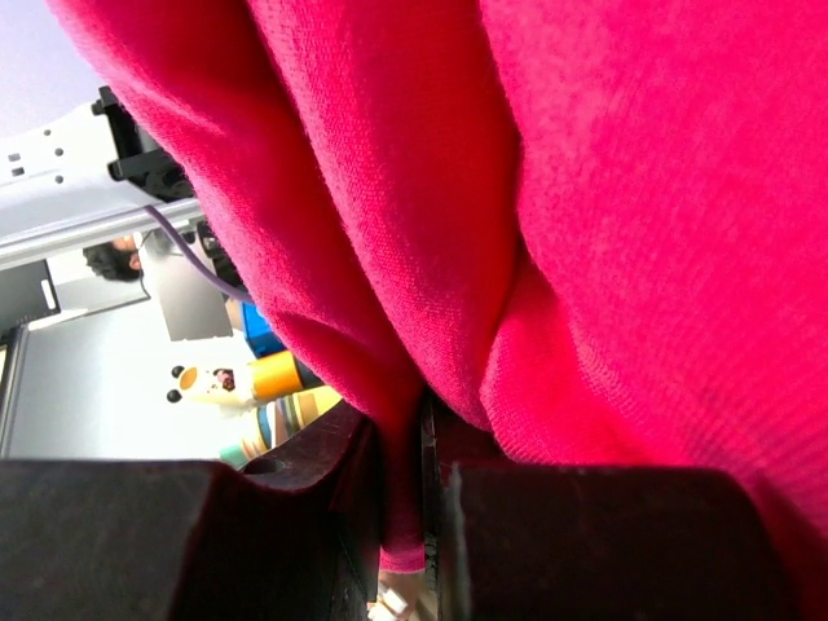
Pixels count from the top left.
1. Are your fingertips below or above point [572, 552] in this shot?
above
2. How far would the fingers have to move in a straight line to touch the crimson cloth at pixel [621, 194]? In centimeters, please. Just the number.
11
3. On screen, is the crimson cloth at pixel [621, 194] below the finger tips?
no
